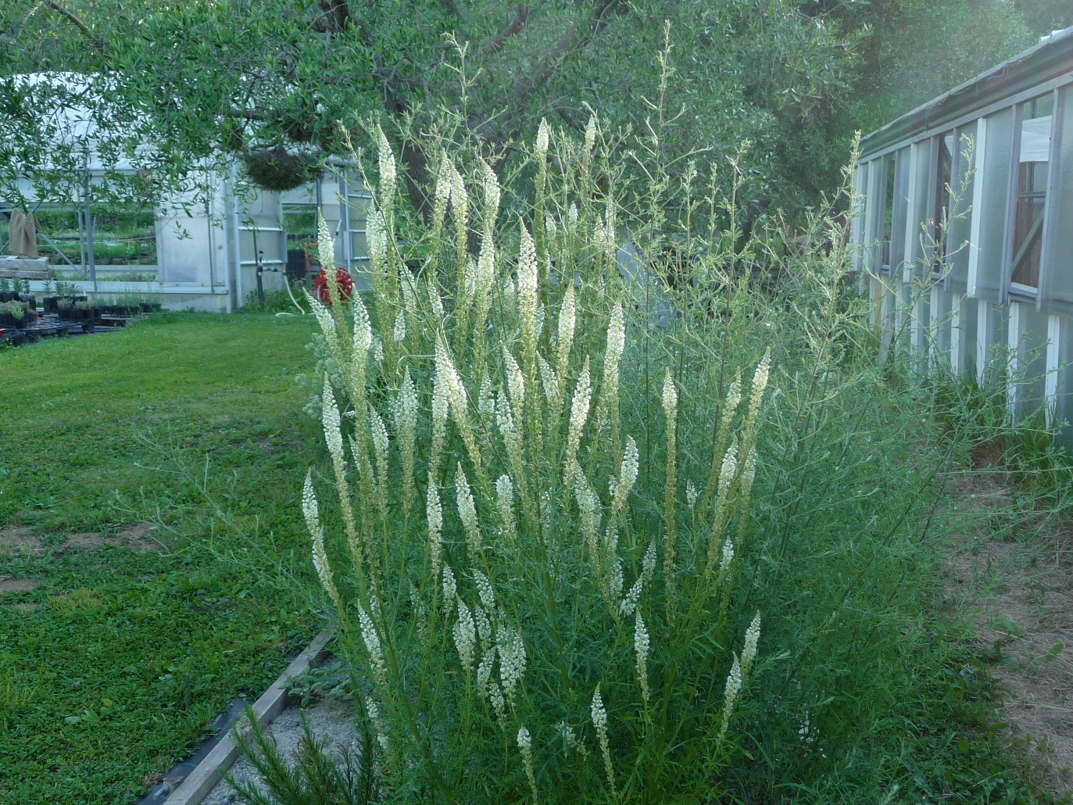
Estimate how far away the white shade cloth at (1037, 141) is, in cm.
790.8
